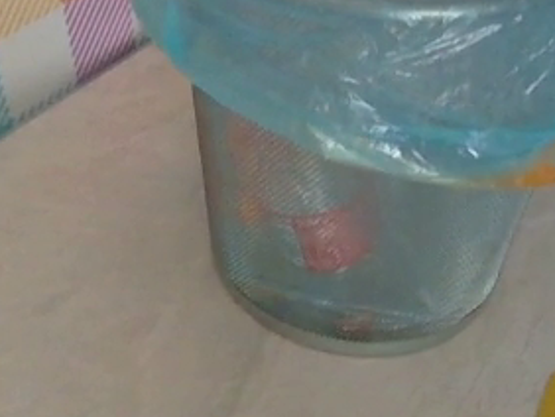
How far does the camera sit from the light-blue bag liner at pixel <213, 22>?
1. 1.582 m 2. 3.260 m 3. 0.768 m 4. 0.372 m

4.

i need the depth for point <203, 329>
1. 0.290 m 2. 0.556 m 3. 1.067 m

2.

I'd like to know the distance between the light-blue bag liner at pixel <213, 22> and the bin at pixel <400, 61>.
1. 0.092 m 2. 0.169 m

1.

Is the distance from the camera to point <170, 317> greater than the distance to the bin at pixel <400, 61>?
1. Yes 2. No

1.

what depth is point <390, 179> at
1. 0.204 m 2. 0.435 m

2.

